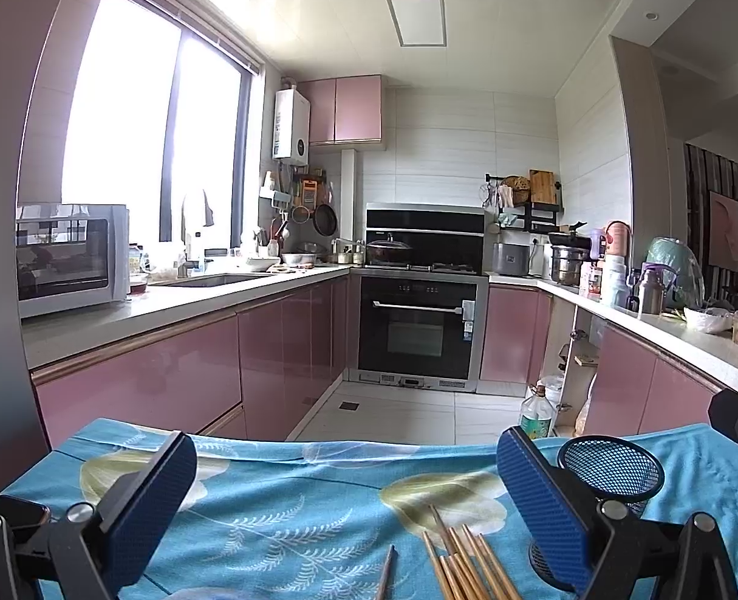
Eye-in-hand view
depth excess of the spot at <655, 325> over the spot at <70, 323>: 25.1 cm
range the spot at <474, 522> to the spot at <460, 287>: 209.4 cm
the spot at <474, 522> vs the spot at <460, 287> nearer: the spot at <474, 522>
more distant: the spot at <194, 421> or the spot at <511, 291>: the spot at <511, 291>
